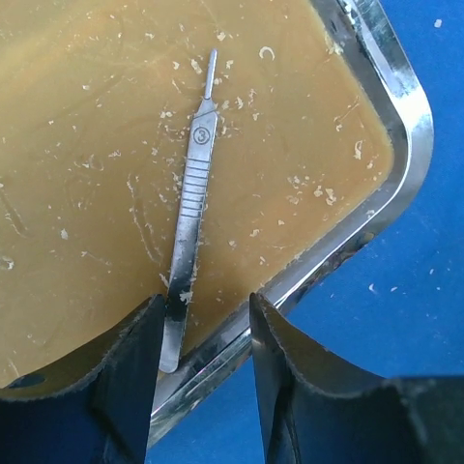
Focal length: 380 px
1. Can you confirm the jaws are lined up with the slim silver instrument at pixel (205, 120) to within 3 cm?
no
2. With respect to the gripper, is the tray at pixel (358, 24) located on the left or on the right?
right
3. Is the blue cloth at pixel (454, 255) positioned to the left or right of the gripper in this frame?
right
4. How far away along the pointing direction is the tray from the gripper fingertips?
about 7.0 cm
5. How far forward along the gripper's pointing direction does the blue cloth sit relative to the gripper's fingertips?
about 3.6 cm
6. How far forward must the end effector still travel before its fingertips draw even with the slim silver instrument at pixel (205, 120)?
about 4.4 cm
